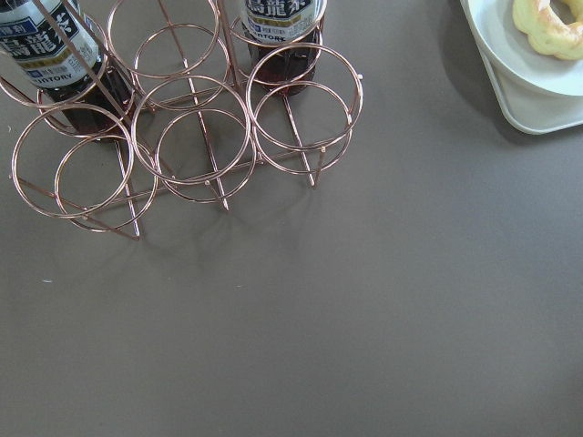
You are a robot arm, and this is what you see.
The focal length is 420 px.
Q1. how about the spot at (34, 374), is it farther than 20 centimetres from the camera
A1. Yes

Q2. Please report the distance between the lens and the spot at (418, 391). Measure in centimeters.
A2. Around 38.5 centimetres.

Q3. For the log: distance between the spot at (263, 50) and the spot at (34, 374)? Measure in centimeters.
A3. ~35.4 centimetres

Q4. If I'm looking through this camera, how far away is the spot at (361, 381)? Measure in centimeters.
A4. Roughly 38.7 centimetres.

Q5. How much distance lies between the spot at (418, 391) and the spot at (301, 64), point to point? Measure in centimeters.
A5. Best guess: 31.4 centimetres.

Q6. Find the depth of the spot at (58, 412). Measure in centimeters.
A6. About 38.0 centimetres from the camera.

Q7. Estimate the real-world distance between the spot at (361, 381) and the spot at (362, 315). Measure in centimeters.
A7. ~5.9 centimetres

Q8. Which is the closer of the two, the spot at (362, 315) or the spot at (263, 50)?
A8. It looks like the spot at (263, 50) is nearer.

